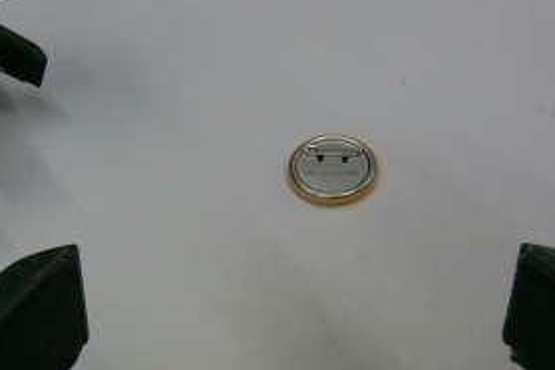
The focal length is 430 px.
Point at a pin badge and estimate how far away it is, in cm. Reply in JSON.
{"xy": [333, 162], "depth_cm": 21.5}
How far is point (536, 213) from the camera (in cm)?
18.8
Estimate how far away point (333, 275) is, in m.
0.183
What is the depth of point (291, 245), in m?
0.194
